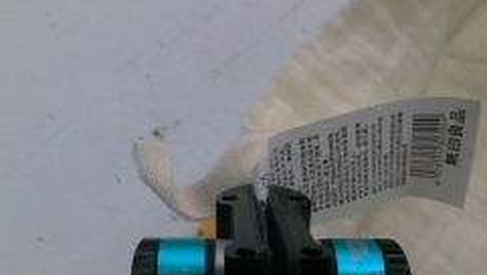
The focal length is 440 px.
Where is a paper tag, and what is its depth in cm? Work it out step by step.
Position in the image: (378, 148)
Edges: (364, 109), (374, 204)
Apparent size = √((374 - 364)² + (204 - 109)²) = 96 px
Real size ≈ 2.6 cm
Depth = focal length · real size / apparent size = 440 · 2.6 / 96 = 11.9 cm
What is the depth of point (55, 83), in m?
0.221
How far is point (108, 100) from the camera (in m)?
0.208
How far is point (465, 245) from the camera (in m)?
0.143
